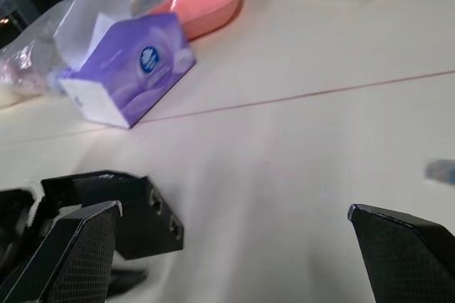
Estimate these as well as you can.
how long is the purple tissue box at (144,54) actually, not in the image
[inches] 5.7 inches.
